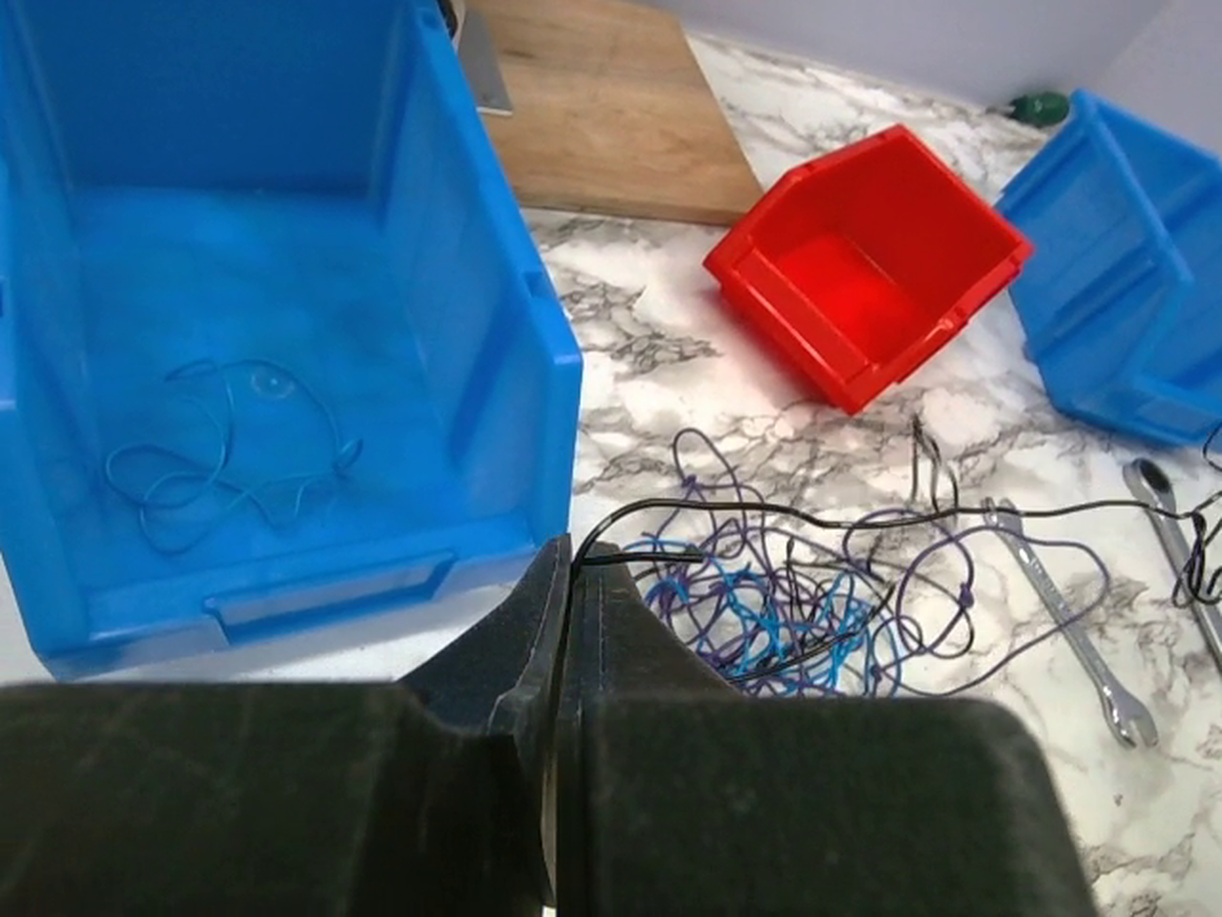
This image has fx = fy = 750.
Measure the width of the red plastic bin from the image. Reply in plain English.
Probably around 0.121m.
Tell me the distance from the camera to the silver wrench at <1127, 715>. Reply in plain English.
Close to 0.392m.
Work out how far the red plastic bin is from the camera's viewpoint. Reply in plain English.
That's 0.518m.
